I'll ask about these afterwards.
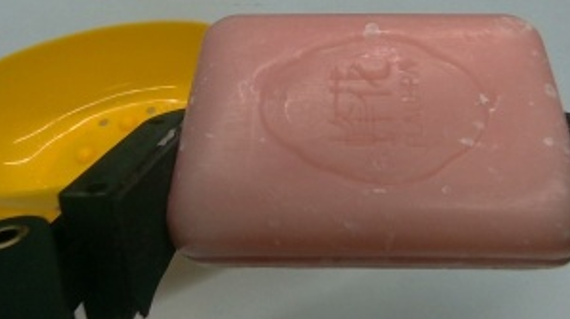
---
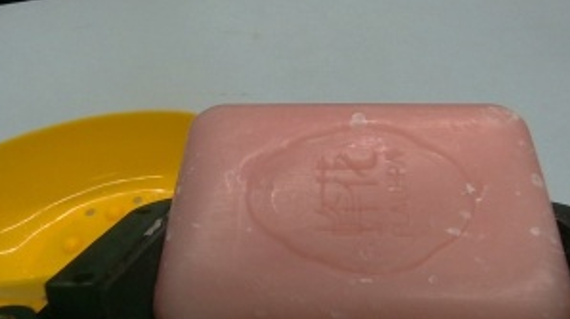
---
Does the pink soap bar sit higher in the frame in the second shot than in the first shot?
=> No
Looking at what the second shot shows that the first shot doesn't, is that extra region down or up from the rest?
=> Up
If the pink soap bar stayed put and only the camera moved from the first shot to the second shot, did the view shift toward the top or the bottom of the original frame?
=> The top
